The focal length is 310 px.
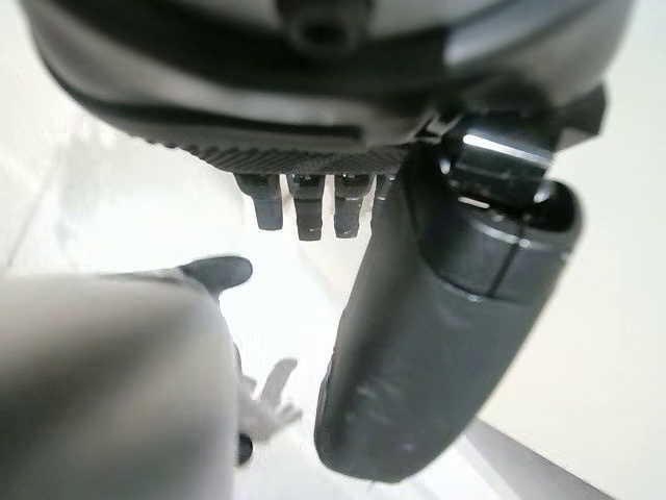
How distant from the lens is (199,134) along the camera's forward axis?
0.06 meters

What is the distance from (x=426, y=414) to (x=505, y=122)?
6.3cm

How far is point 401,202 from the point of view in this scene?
0.06m

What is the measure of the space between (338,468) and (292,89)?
0.10 m

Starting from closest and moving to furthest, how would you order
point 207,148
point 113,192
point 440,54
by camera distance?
1. point 440,54
2. point 207,148
3. point 113,192

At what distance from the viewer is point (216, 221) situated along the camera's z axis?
1.941ft

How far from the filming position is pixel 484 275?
53 mm

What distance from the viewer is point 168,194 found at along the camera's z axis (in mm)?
579

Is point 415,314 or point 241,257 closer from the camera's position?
point 415,314

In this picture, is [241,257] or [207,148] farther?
[241,257]

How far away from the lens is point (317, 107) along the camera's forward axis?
0.167 ft

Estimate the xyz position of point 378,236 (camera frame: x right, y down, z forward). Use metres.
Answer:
(0.007, -0.006, 0.067)

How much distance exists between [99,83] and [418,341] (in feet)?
0.22

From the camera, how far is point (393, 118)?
0.06 m

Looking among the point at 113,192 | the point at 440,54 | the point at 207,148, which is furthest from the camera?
the point at 113,192

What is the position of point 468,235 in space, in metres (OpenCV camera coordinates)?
(0.020, -0.005, 0.051)

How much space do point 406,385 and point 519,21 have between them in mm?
66

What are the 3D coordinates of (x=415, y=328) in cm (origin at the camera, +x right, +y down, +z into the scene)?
(1.3, 1.3, 6.2)

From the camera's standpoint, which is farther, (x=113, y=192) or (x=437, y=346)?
(x=113, y=192)

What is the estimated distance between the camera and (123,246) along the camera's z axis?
566 mm

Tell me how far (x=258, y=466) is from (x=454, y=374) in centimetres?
64.2

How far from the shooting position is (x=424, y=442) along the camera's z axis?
79 mm

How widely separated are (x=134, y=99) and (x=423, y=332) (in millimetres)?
63
